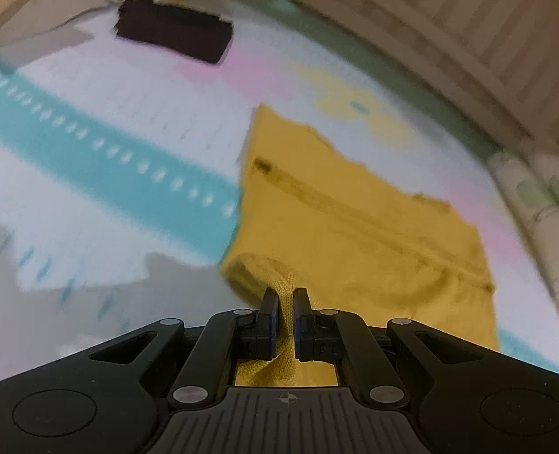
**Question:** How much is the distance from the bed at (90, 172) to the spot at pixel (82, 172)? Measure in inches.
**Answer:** They're about 0.3 in apart.

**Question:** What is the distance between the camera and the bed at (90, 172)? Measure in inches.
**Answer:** About 10.0 in.

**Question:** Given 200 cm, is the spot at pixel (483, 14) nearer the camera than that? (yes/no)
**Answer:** Yes

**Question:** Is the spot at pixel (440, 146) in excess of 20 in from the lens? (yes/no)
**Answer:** Yes

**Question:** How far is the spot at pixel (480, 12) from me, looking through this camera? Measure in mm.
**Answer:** The spot at pixel (480, 12) sits about 879 mm away.

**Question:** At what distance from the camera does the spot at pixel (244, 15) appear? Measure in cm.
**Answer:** Approximately 75.3 cm.

